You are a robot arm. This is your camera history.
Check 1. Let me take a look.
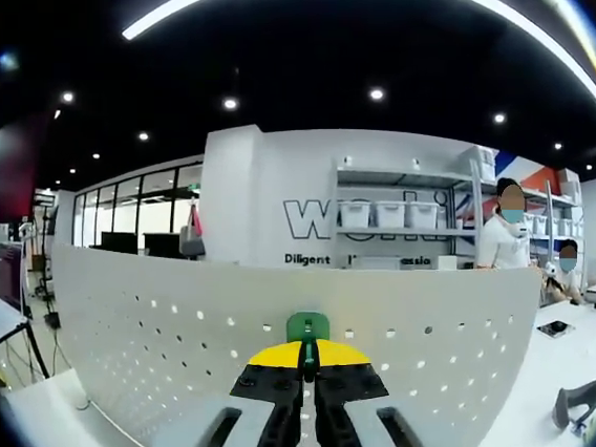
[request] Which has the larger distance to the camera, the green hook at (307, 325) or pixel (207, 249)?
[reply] Pixel (207, 249).
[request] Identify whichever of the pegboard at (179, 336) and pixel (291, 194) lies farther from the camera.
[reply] Pixel (291, 194).
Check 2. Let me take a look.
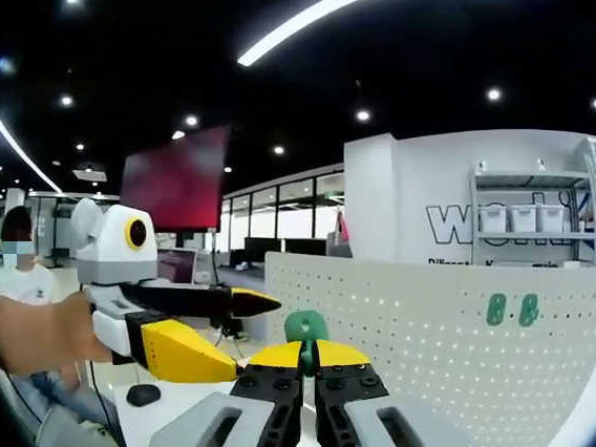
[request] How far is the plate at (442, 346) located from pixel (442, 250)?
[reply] 8.0 ft.
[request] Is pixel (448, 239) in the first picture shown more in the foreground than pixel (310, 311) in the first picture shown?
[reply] No.
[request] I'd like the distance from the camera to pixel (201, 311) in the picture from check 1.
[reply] 0.5 ft.
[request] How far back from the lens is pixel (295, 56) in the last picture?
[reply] 6.4 ft.
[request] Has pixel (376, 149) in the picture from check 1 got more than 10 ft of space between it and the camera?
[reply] No.
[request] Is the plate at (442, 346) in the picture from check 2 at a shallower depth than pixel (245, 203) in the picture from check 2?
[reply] Yes.
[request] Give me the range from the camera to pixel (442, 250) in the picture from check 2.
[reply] 7.2 ft.
